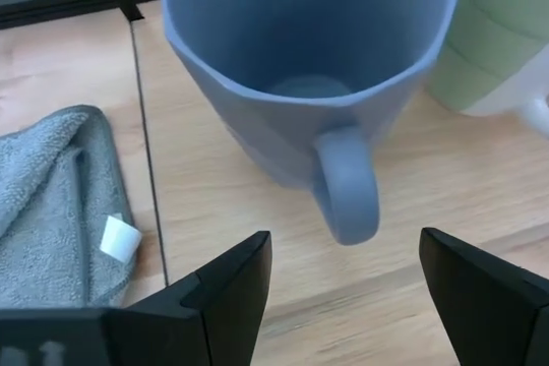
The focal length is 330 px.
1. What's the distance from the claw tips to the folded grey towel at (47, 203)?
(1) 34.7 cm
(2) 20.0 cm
(2) 20.0 cm
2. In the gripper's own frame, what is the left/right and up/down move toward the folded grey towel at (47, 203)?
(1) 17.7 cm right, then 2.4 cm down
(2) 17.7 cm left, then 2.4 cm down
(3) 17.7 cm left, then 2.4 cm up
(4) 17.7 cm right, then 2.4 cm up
(2) 17.7 cm left, then 2.4 cm down
